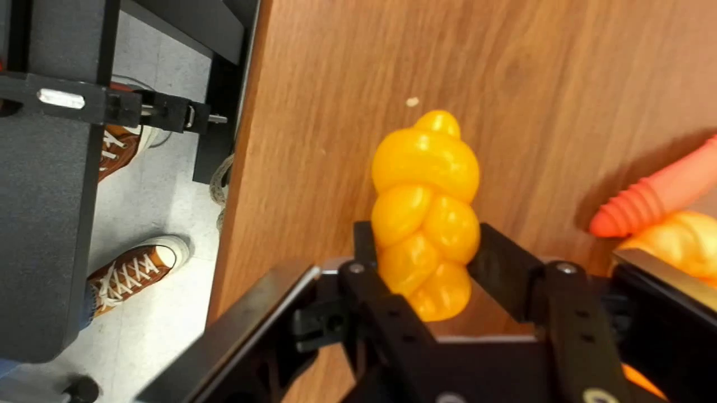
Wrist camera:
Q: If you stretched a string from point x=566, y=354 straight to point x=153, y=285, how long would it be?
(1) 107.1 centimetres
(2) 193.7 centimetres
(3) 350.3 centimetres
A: 1
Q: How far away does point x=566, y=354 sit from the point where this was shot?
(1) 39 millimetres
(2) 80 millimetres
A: 2
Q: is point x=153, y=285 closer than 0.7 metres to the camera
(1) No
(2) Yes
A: 1
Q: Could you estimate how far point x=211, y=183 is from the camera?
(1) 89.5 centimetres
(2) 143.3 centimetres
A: 1
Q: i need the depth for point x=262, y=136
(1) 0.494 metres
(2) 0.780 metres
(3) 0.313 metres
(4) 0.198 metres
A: 4
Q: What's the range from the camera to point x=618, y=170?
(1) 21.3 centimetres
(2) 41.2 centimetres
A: 1
